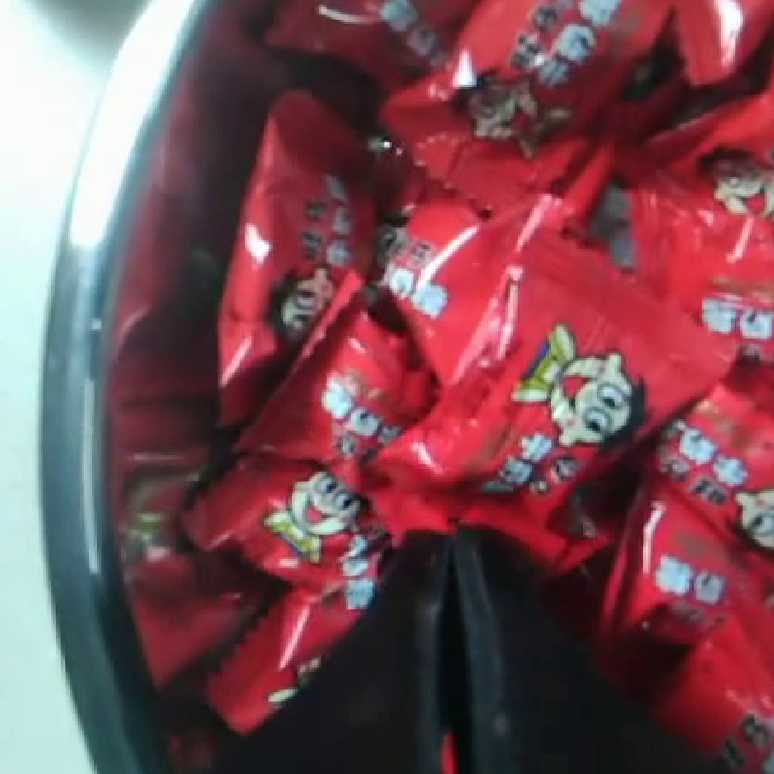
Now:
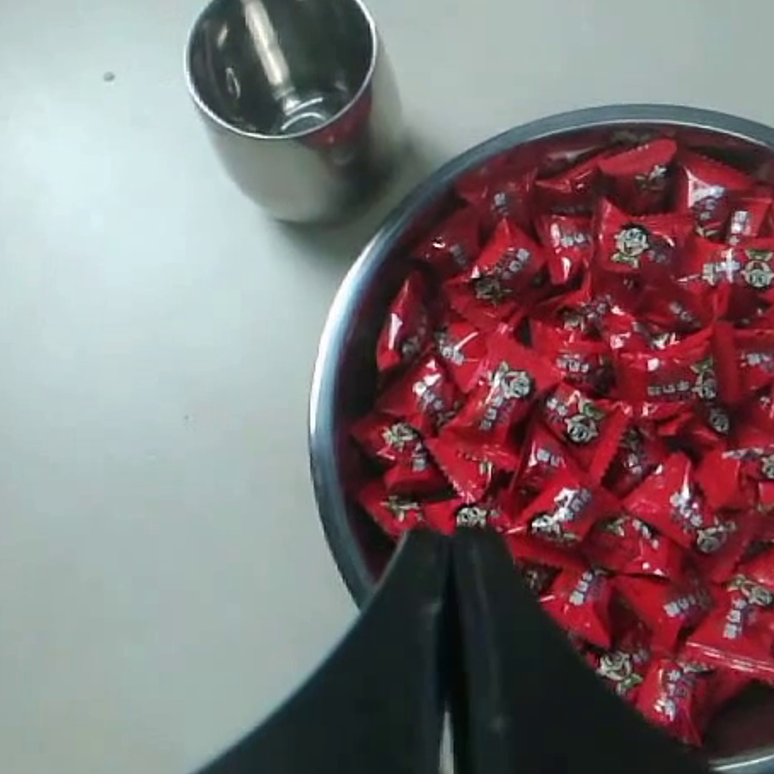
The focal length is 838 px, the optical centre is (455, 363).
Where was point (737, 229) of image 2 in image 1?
out of view
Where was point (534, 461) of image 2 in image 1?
[650, 584]
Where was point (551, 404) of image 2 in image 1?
[697, 452]
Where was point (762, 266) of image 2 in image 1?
out of view
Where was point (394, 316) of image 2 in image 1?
[251, 230]
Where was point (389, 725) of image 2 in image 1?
on the gripper
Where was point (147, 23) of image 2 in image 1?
out of view
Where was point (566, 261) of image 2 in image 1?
[732, 13]
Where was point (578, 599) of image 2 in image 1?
out of view
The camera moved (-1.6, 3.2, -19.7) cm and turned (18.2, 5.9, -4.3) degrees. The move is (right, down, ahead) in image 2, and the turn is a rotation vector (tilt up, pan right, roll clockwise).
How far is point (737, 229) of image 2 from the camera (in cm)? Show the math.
In image 1: out of view, so can't triangulate
Depth by eye ≈ 31.8 cm
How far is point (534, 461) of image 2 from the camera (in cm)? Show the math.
In image 1: (650, 584)
Lens distortion: small
Without the rotation = (650, 584) rotated by (-18.2, -5.9, 4.3) degrees = (553, 912)
Disparity in y = 912 - 461 = 451 px
Pixels from centre = 912 - 363 = 549 px
Depth = (focal length * move down - pixels from centre * move ahead) / disparity = (838 * 3.2 - 549 * (-19.7)) / 451 = (2681.6 - (-10815.3)) / 451 = 13496.9 / 451 = 29.9 cm
